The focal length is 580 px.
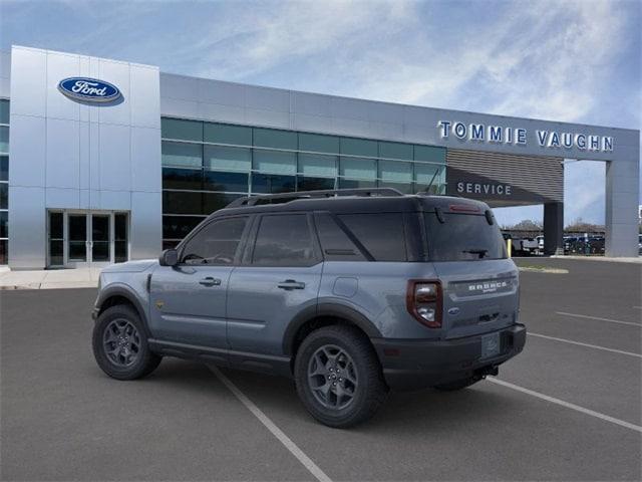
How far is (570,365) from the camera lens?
701 cm

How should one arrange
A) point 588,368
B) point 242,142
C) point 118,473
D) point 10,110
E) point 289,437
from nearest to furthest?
1. point 118,473
2. point 289,437
3. point 588,368
4. point 10,110
5. point 242,142

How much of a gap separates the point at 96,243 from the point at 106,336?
19.1m

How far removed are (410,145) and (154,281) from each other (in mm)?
27079

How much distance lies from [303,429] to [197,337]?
5.01 feet

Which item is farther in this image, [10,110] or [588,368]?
[10,110]

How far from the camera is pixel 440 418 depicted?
4945 mm

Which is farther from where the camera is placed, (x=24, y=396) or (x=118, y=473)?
(x=24, y=396)

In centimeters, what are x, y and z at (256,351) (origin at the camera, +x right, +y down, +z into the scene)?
(-58, 99, 516)

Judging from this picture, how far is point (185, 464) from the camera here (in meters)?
3.92

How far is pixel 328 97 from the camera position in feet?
95.5

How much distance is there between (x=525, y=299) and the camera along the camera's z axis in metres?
14.1

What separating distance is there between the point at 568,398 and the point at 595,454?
4.85 feet

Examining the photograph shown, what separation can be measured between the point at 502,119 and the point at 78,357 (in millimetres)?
32274

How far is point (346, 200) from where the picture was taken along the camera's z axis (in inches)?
195

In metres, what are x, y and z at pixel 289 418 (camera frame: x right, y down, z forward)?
(-0.27, 1.51, 4.91)

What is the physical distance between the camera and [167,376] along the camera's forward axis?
6.39m

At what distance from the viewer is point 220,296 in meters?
5.40

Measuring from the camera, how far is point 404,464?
12.9ft

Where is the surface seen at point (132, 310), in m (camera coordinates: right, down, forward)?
(-2.05, 0.76, 6.27)

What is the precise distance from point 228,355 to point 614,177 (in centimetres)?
3983

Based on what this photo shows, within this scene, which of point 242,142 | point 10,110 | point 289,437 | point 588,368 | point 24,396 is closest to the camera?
point 289,437
